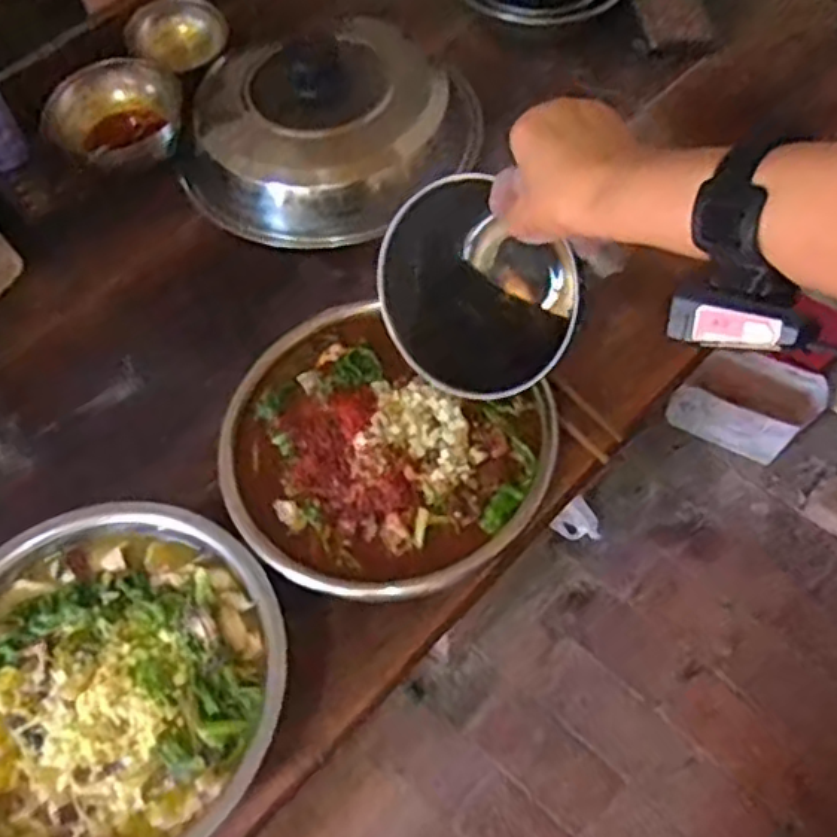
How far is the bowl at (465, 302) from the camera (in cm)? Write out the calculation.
Opposite edges: (478, 172), (478, 400)
Actual size ≈ 19.7 cm
Size in the image = 400 - 172 = 228 px
Focal length ≈ 830 px
Depth = focal length * actual size / size in the image = 830 * 19.7 / 228 = 71.7 cm
